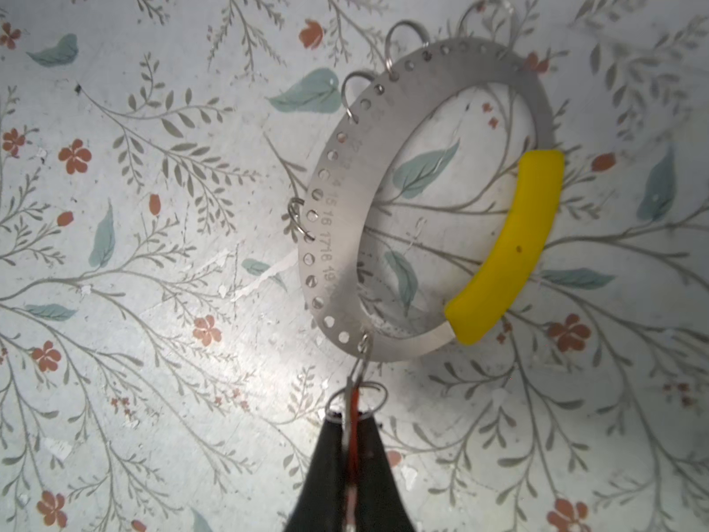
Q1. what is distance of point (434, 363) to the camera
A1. 13.4 cm.

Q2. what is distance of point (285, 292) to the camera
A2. 13.9 cm.

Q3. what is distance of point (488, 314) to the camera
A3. 12.2 cm.

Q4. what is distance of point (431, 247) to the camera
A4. 13.3 cm.

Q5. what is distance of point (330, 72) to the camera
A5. 13.3 cm.

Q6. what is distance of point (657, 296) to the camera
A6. 12.5 cm.

